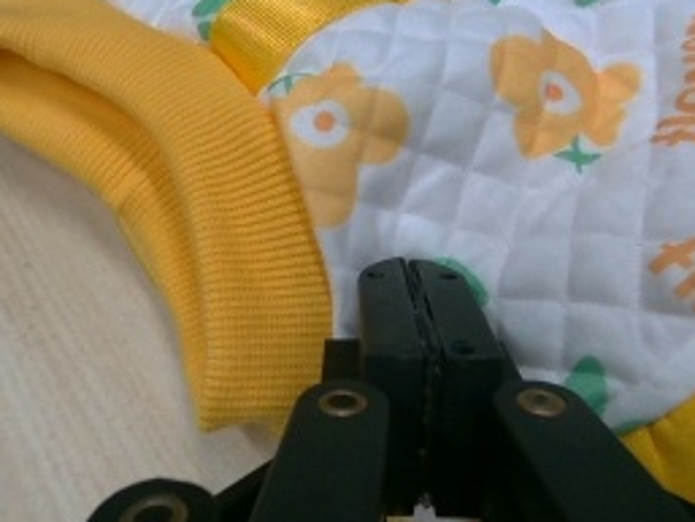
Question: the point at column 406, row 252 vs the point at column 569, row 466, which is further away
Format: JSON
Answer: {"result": "point at column 406, row 252"}

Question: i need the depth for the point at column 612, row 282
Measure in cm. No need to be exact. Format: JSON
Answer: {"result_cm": 9}

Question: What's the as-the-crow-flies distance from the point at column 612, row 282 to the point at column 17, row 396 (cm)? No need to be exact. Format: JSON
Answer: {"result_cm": 12}

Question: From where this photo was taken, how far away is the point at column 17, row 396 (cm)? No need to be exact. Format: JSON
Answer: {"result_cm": 12}

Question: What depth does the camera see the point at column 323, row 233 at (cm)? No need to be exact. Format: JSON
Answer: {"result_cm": 9}

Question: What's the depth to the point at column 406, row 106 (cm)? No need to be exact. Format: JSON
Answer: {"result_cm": 10}

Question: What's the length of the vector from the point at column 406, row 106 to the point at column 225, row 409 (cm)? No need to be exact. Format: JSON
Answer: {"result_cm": 6}

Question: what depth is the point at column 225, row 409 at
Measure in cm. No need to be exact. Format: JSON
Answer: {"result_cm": 9}

